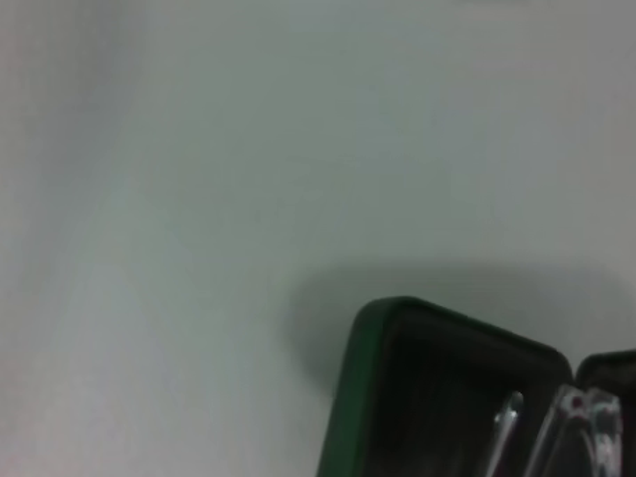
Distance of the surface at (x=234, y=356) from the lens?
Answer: ~231 millimeters
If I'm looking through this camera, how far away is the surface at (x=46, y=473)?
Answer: ~214 millimeters
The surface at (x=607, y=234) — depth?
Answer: ~269 millimeters
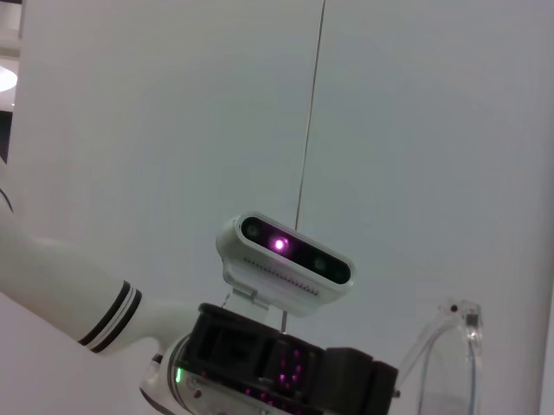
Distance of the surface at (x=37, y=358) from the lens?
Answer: ~639 millimeters
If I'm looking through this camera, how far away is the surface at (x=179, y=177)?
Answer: ~640 millimeters
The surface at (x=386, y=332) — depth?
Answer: ~637 millimeters
